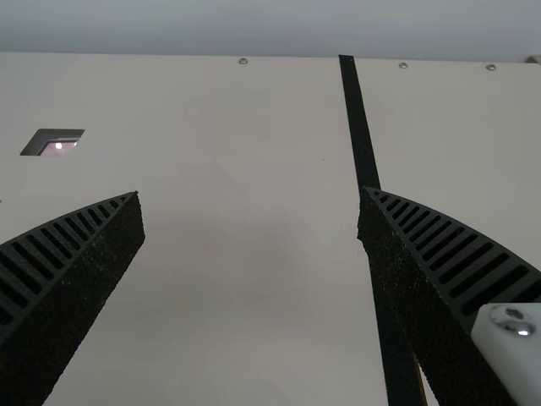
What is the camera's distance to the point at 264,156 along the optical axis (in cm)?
39.3

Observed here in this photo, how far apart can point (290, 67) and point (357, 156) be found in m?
0.215

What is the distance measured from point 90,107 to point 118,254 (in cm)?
44.1

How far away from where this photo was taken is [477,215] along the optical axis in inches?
13.17

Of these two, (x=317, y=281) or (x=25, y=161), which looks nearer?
(x=317, y=281)

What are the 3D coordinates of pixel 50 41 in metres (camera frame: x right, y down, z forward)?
(-0.406, -0.295, 0.603)

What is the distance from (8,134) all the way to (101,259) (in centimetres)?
46.0

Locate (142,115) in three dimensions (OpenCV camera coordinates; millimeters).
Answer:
(-175, -119, 451)

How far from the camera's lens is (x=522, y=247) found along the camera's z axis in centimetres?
31.0

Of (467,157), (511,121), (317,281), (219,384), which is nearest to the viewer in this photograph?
(219,384)

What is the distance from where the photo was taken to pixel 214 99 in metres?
0.469

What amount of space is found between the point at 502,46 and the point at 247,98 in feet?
1.492

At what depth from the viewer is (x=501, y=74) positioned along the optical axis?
0.491m

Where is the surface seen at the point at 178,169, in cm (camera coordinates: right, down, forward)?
(-10.7, -3.8, 38.3)

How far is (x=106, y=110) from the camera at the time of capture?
459 millimetres

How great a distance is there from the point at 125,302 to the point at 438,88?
47.8cm

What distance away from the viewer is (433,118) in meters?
0.430

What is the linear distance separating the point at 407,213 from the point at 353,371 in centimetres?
19.3

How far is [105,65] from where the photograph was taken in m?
0.538

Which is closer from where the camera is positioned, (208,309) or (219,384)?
(219,384)

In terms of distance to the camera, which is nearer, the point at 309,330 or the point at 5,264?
the point at 5,264

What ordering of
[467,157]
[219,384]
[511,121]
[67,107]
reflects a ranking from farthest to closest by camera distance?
[67,107], [511,121], [467,157], [219,384]

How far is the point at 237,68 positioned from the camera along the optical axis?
520mm
